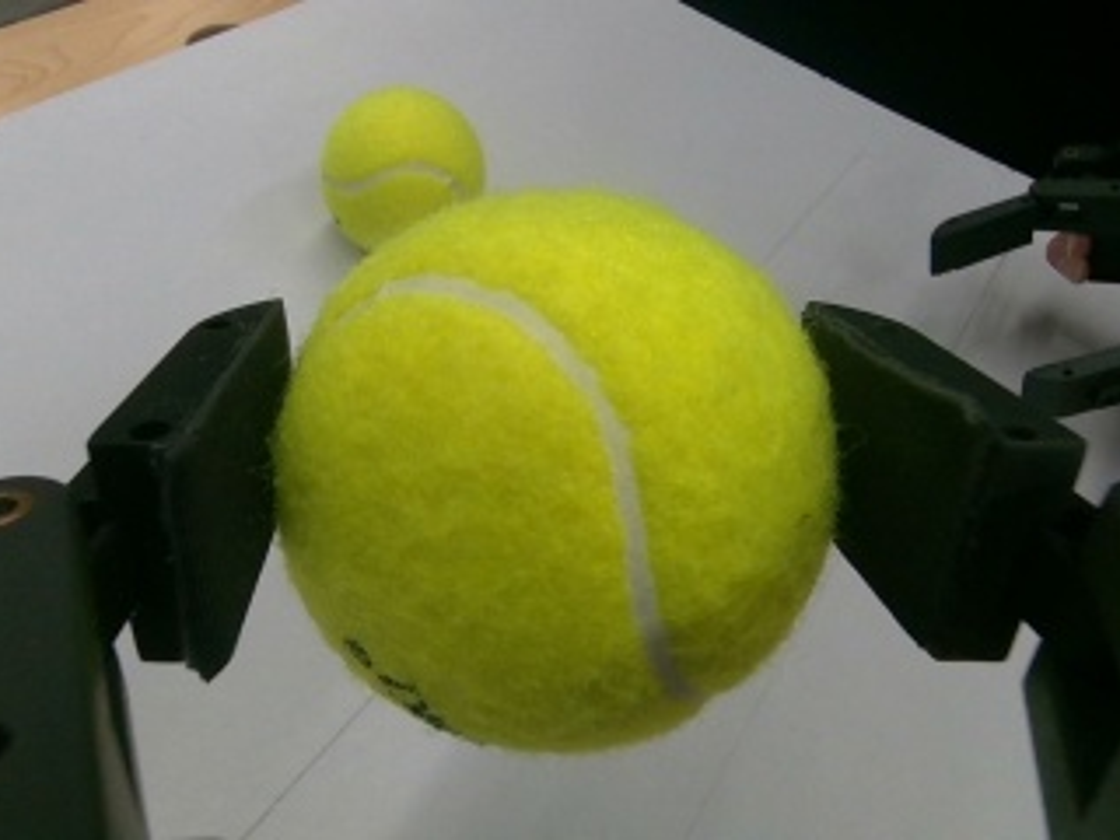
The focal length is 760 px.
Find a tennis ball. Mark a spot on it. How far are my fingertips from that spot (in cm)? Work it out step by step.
Where the fingertips would meet: pixel (526, 387), depth ≈ 10.8 cm
Tennis ball: pixel (551, 439), depth ≈ 7.6 cm
Ahead = object depth - fingertip depth = 7.6 - 10.8 = -3.2 cm
Right of the fingertips ≈ 0.1 cm
Down from the fingertips ≈ 0.7 cm
Total distance = √(ahead² + right² + down²) = √((-3.2)² + 0.1² + 0.7²) = 3.3 cm
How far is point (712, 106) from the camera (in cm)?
44.1
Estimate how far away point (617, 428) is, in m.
0.075
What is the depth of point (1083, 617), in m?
0.072
